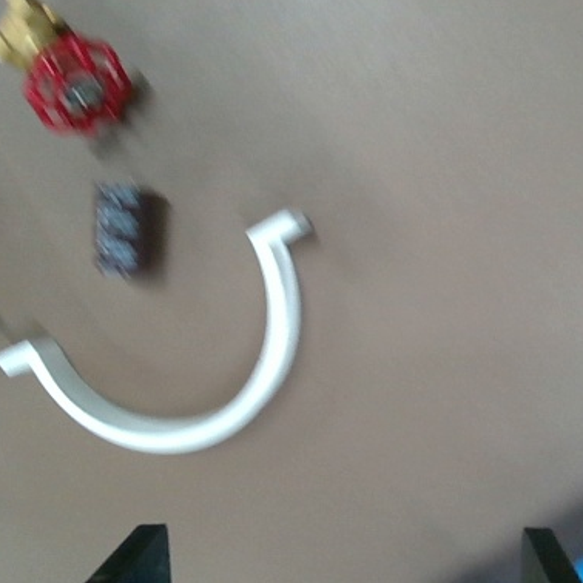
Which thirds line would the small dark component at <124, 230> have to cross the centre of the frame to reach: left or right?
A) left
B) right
B
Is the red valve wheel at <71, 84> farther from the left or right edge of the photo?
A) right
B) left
A
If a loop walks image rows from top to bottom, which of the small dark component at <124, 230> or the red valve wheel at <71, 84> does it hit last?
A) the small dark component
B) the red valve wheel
A
